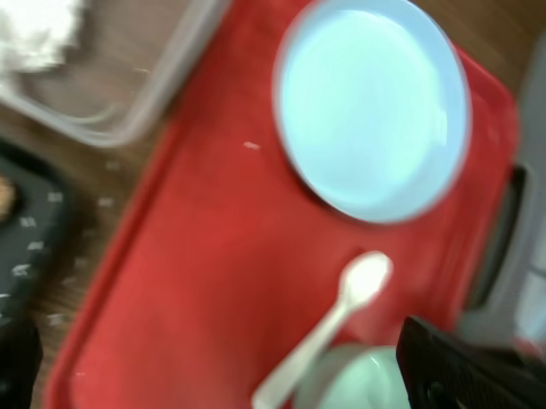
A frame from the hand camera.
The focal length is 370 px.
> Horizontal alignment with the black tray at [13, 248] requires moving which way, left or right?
left
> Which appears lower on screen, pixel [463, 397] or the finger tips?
pixel [463, 397]
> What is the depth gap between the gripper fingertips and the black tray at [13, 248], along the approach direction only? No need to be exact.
0.12 m
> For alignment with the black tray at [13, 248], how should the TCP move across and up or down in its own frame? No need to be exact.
left 0.13 m, then down 0.05 m
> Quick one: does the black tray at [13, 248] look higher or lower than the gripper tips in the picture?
higher
